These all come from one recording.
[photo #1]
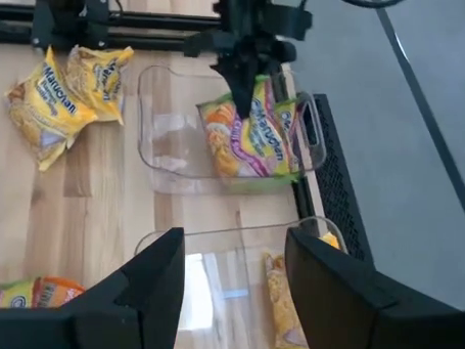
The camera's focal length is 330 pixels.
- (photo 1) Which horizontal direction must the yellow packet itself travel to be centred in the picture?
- right
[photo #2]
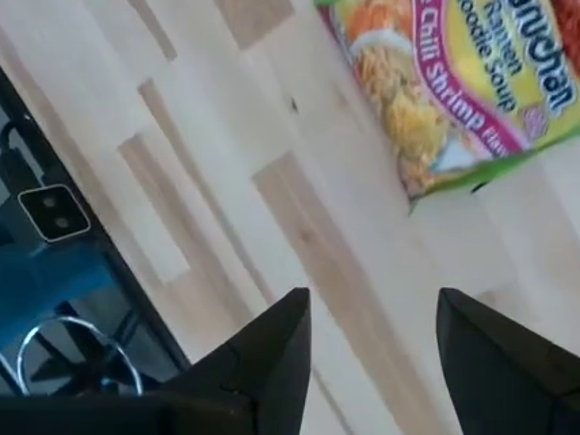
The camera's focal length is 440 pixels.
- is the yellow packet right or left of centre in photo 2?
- right
